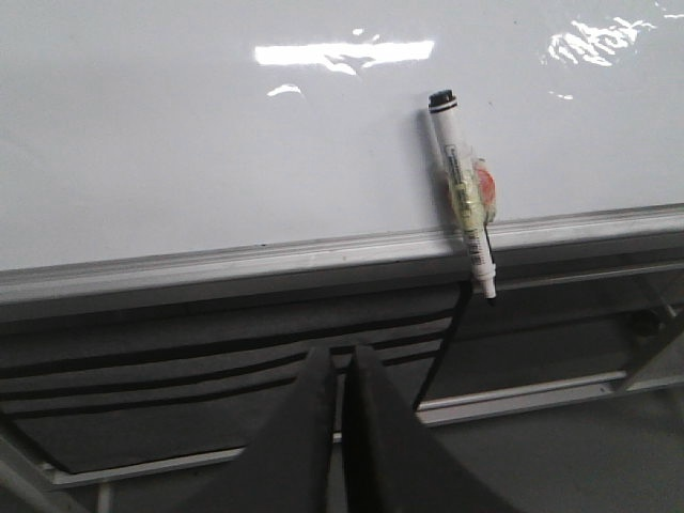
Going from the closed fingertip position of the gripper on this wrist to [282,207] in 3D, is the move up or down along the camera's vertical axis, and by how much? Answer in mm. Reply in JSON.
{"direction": "up", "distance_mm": 49}

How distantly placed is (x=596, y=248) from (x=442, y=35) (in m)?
0.184

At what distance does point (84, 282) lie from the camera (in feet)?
0.949

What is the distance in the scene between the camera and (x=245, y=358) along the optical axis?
0.439m

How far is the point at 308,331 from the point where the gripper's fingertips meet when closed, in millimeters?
319

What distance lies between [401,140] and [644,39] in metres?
0.159

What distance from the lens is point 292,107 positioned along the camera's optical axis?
0.287 m

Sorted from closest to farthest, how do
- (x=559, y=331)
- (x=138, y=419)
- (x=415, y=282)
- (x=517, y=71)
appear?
(x=517, y=71), (x=415, y=282), (x=138, y=419), (x=559, y=331)

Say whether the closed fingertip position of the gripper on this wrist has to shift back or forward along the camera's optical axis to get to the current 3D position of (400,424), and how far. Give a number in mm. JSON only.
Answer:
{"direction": "back", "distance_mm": 35}

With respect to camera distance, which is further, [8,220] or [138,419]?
[138,419]

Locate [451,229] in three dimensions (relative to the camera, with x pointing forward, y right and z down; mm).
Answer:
(329, 68, -4)

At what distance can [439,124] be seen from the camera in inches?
11.24

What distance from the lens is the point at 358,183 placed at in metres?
0.307

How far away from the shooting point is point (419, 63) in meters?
0.295

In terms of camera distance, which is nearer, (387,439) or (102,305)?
(387,439)

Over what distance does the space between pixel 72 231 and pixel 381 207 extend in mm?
170

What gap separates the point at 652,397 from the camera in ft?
3.859

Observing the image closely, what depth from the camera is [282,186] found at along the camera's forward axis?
29.8cm

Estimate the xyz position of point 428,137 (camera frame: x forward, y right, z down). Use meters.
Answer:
(0.308, 0.050, -0.057)

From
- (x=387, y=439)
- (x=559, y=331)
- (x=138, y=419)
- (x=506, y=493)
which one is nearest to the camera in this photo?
(x=387, y=439)

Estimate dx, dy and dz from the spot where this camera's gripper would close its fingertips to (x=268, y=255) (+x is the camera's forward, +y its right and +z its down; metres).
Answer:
(0.191, -0.043, -0.021)

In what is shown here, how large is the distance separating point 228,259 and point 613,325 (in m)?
1.251

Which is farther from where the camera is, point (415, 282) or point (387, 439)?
point (415, 282)

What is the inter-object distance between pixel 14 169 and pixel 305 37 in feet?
0.531

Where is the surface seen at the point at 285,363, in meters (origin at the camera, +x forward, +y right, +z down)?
(0.463, -0.050, 0.113)

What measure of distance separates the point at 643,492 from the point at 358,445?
3.982ft

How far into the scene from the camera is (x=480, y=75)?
0.997 feet
